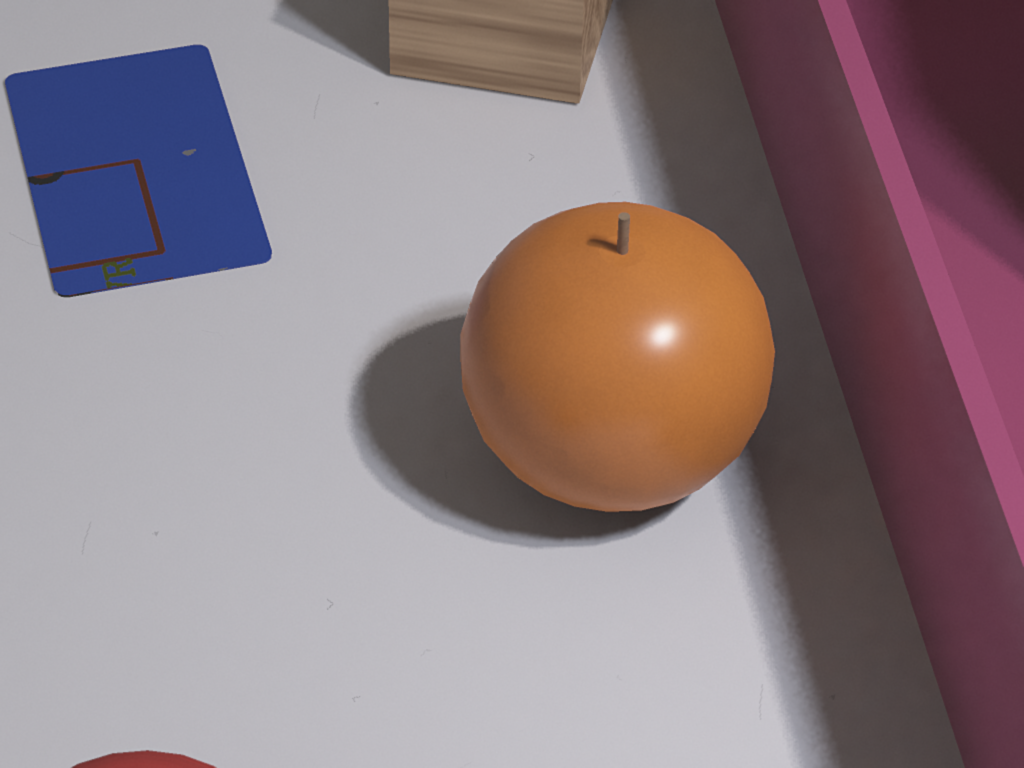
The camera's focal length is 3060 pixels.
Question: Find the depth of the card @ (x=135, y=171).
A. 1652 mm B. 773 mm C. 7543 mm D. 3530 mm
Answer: B

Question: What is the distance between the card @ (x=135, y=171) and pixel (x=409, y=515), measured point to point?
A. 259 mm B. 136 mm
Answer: B

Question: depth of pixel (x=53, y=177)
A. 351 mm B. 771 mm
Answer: B

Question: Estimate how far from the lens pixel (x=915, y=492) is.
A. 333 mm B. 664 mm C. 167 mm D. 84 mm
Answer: B

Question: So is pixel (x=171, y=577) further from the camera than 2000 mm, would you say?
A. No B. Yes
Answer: A

